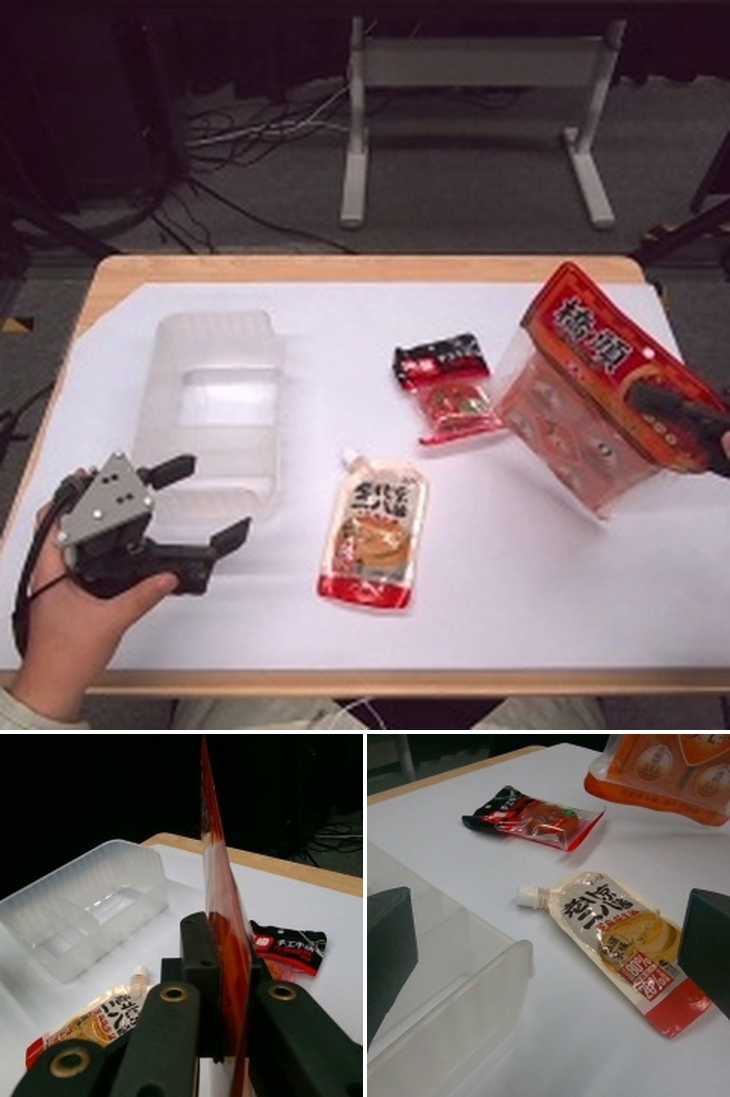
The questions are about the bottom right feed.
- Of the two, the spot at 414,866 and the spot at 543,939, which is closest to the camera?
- The spot at 543,939
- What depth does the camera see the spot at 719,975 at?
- ~86 mm
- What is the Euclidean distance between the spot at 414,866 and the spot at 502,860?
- ~90 mm
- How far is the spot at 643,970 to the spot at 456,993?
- ~152 mm
